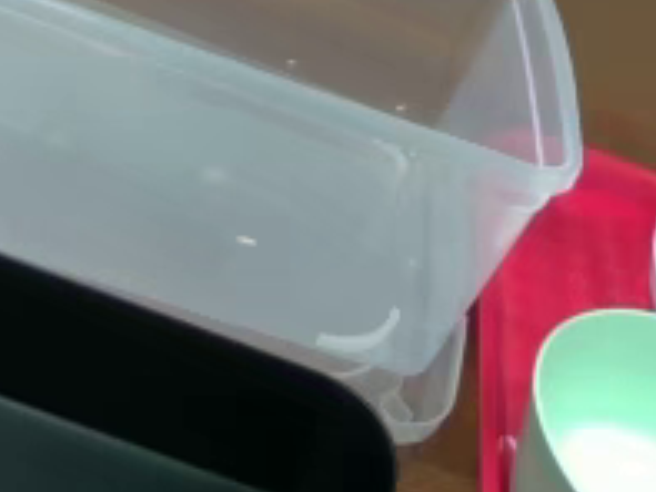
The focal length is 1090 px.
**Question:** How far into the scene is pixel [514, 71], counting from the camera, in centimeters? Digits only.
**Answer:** 39.1

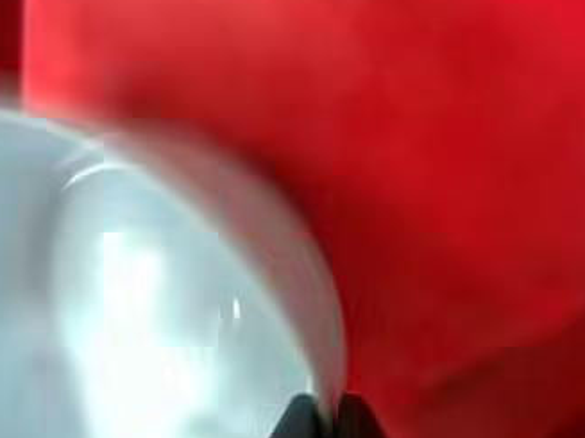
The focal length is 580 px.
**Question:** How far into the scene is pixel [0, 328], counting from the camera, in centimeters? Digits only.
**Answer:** 14.7

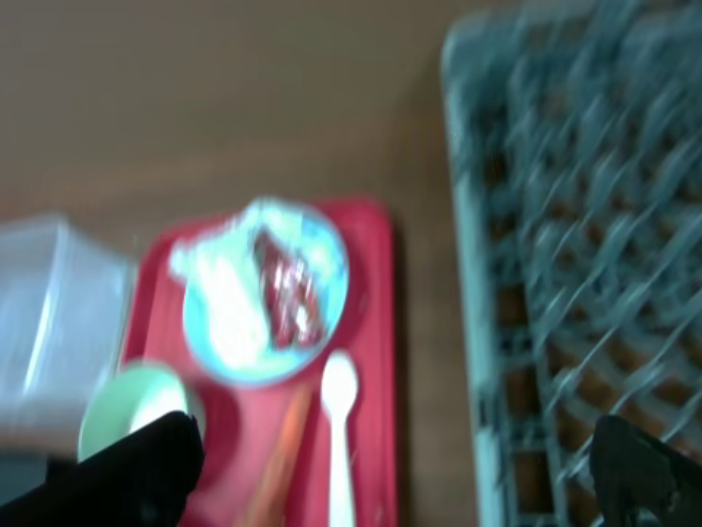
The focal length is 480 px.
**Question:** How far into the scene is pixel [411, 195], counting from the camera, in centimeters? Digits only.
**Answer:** 49.6

